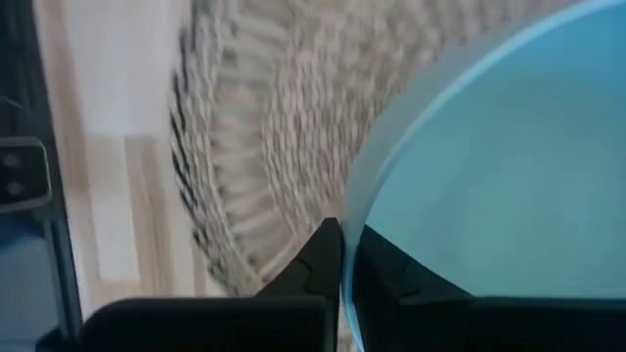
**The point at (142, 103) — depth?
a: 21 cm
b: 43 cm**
a: 21 cm

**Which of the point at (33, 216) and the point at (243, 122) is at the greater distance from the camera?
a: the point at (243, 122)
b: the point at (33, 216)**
b: the point at (33, 216)

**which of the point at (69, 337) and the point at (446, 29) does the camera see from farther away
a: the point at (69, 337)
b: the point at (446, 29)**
a: the point at (69, 337)

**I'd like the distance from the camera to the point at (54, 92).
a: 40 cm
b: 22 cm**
b: 22 cm

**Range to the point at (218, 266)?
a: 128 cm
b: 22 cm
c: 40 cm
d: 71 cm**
b: 22 cm

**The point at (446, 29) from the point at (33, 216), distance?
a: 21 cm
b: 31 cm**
b: 31 cm

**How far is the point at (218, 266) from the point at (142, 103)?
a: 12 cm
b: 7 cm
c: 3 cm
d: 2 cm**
a: 12 cm

